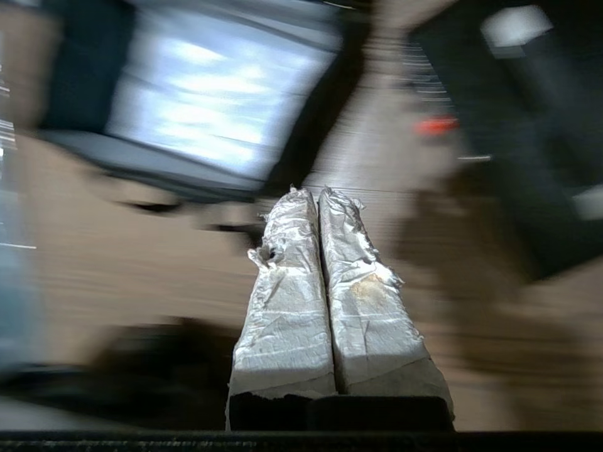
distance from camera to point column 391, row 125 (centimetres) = 52
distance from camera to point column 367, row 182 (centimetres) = 54
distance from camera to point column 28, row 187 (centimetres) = 61
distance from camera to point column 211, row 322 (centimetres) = 60
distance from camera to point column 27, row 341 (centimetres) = 65
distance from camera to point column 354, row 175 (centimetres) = 54
